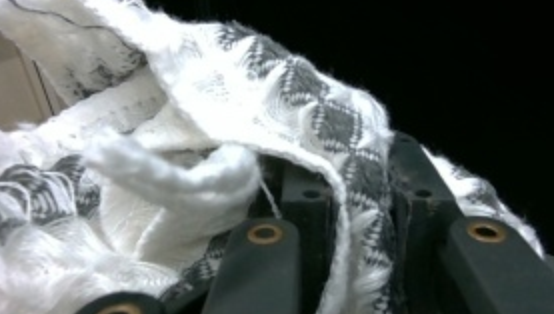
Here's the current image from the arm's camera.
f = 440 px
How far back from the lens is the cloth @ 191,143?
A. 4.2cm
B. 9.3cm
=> B. 9.3cm
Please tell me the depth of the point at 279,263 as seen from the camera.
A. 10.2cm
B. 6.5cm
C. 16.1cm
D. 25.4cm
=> B. 6.5cm
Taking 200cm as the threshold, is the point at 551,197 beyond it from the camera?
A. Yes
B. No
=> B. No
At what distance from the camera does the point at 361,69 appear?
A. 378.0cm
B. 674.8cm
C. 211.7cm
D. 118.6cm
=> D. 118.6cm
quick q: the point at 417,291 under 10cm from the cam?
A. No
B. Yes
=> B. Yes
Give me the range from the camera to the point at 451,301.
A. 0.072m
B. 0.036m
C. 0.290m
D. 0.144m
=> A. 0.072m
